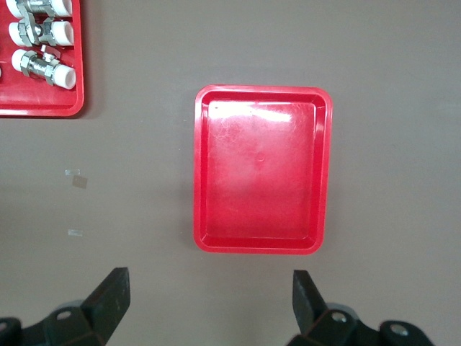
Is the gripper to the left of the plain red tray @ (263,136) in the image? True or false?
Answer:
True.
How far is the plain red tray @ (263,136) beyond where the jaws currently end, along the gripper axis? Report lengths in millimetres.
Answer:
415 millimetres.
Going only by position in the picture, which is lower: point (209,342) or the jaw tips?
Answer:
Point (209,342).
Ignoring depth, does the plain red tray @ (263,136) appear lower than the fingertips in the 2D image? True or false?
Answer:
False.
